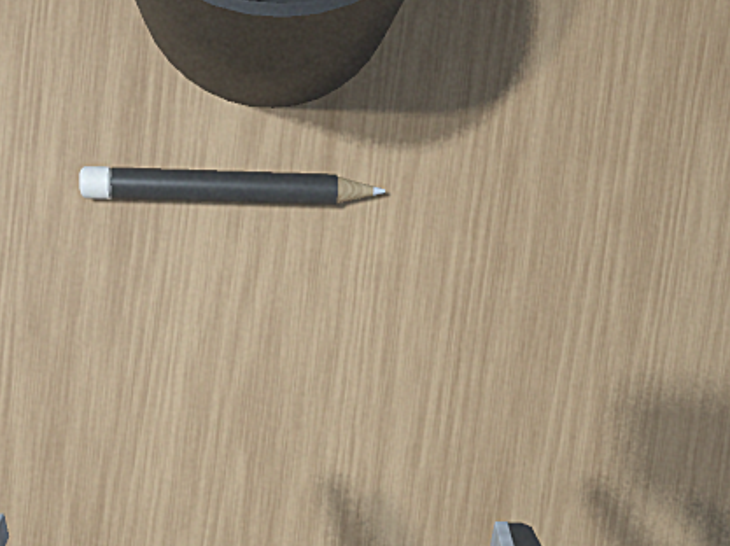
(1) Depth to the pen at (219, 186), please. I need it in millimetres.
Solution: 278 millimetres
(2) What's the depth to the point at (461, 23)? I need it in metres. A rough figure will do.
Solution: 0.30 metres
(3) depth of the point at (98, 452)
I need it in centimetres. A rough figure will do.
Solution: 28 centimetres
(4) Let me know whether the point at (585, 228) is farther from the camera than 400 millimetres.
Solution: no
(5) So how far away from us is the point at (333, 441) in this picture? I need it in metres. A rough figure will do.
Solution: 0.29 metres
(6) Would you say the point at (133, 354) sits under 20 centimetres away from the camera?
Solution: no
